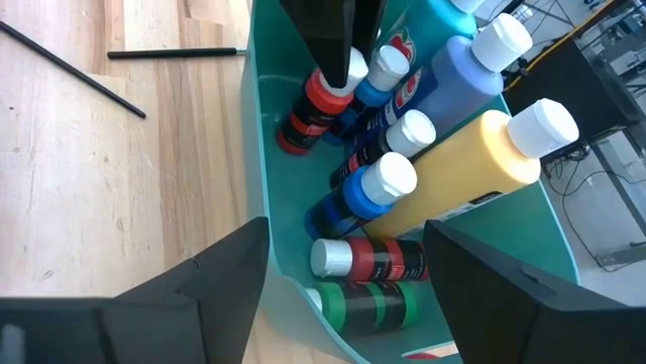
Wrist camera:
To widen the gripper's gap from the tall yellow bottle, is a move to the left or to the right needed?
left
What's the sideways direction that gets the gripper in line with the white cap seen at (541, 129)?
right
